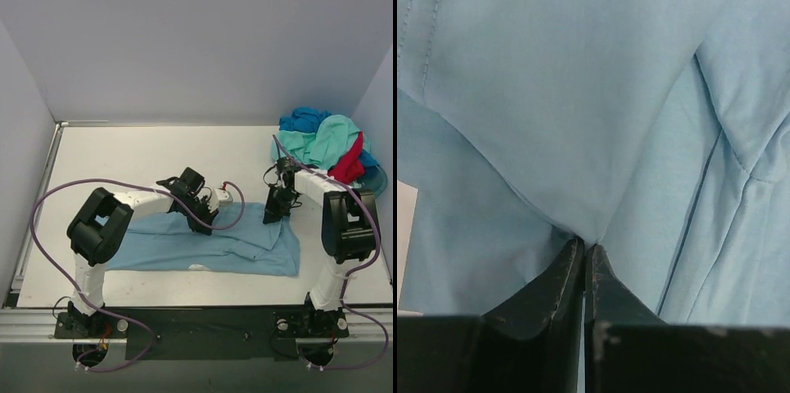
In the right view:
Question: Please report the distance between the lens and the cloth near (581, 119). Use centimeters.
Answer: That's 14 cm.

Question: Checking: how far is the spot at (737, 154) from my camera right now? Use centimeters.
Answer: Maybe 15 cm.

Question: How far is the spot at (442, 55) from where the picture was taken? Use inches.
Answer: Close to 5 in.

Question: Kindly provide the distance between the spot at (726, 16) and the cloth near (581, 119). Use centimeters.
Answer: 7 cm

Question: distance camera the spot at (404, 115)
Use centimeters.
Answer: Somewhere near 13 cm.

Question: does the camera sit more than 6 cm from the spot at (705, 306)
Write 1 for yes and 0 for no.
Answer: 1

